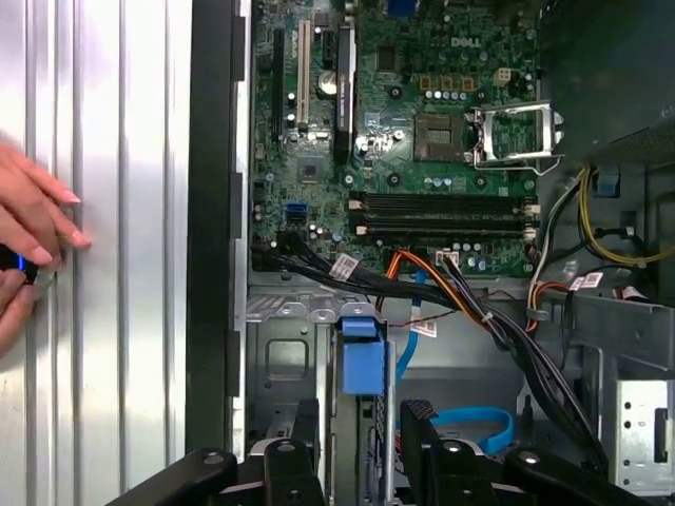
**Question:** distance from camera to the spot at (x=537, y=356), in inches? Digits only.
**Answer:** 11.4

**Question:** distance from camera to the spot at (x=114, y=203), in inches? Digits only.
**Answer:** 14.4

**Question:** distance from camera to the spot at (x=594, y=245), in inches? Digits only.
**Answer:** 13.2

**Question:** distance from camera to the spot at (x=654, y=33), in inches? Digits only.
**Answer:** 9.8

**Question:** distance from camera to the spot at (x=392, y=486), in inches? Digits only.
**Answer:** 8.9

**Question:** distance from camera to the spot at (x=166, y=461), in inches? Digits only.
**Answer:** 14.5

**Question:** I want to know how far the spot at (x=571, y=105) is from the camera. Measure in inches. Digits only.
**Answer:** 12.9

